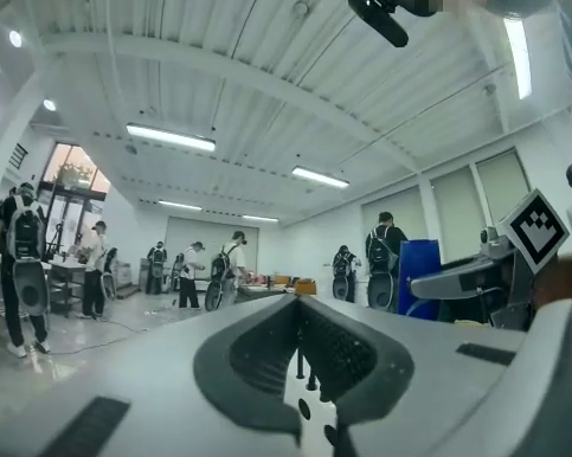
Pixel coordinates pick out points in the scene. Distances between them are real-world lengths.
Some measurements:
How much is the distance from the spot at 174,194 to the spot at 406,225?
about 5.81 m
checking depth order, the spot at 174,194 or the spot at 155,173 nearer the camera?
the spot at 155,173
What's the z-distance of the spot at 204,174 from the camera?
about 3.66 m
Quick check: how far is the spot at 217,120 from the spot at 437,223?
about 4.01 m
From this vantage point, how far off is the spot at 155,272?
about 4.79 m
